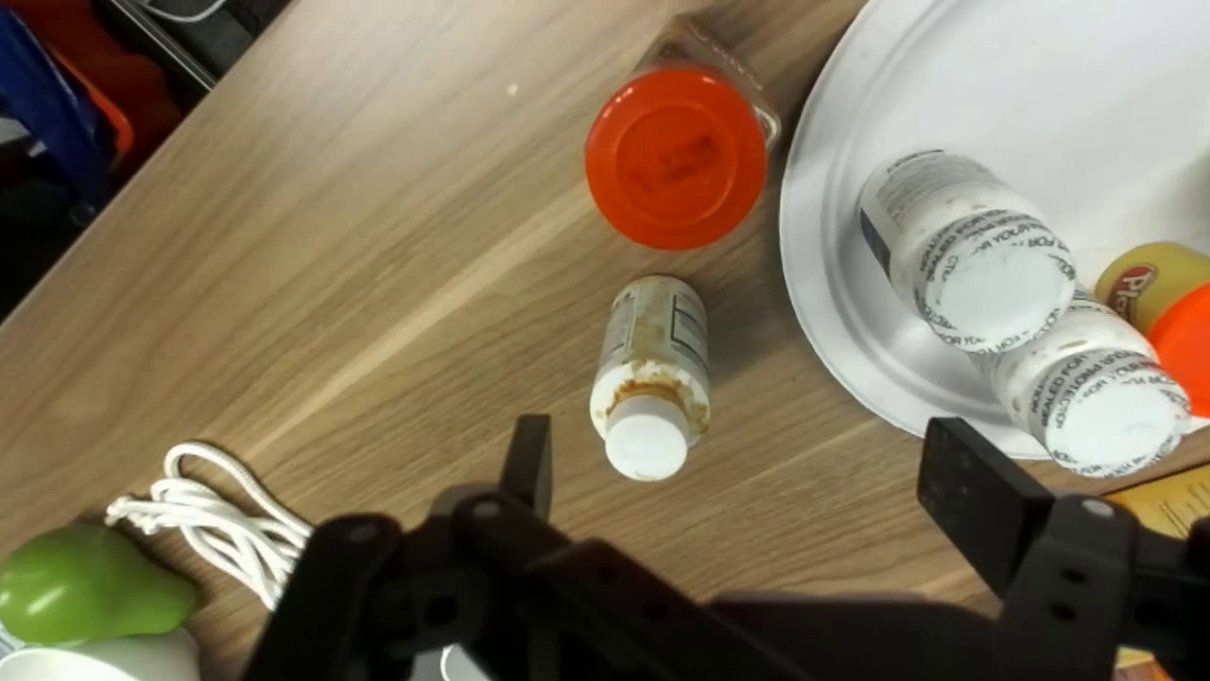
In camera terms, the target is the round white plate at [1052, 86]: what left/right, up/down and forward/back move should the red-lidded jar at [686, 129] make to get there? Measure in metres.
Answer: right: 0.135 metres; up: 0.039 metres; forward: 0.078 metres
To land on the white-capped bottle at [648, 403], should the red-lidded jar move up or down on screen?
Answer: down
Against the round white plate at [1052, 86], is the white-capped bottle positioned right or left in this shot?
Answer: left
